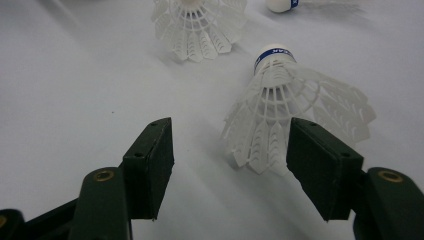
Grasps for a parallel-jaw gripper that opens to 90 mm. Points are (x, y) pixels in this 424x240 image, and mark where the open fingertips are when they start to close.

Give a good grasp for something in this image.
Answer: [[292, 126], [313, 49]]

